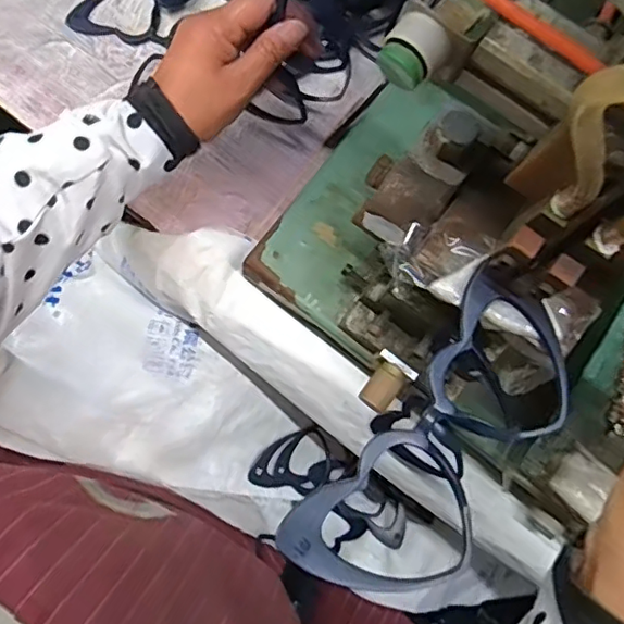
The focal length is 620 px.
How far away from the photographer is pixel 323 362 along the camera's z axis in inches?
18.05

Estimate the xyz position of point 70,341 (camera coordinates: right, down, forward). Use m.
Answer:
(-0.205, 0.023, 0.521)

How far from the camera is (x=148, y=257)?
0.465 meters

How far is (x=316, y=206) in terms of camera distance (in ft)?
1.405

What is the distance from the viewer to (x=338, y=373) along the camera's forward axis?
0.462 metres

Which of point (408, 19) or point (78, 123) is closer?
point (408, 19)

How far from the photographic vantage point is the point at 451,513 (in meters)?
0.460

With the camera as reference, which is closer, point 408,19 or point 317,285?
point 408,19

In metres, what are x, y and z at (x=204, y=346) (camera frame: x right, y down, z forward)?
(-0.092, 0.027, 0.532)

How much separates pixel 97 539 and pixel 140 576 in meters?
0.025

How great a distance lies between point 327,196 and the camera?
42.7 cm

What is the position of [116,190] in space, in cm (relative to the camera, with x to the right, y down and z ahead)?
(-11.9, -7.4, 36.4)

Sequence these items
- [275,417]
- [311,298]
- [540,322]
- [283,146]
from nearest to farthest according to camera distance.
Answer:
[540,322] → [311,298] → [283,146] → [275,417]

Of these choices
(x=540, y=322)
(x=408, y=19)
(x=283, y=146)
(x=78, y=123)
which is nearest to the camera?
(x=408, y=19)

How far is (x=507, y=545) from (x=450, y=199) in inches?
10.71

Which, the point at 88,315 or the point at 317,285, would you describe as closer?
the point at 317,285

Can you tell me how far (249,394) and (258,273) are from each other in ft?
0.517

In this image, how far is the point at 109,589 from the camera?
0.879 ft

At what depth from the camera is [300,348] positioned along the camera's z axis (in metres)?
0.457

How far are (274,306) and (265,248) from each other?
0.168 feet

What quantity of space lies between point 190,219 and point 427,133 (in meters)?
0.226

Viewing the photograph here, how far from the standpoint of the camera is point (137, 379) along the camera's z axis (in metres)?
0.513

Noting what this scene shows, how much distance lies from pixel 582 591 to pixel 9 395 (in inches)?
16.03
